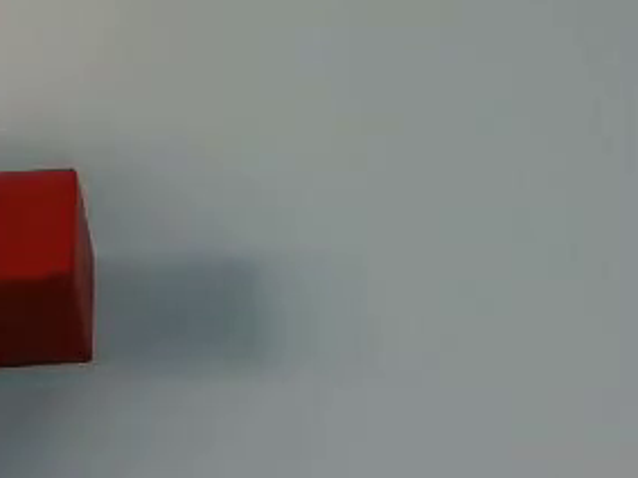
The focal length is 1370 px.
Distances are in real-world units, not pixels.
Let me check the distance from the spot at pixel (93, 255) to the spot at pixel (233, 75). 11.5 cm
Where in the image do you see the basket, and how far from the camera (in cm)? no basket in this image
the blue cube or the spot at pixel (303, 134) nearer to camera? not found
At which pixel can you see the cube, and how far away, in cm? (10, 267), 44.7 cm
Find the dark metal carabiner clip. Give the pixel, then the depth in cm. not found
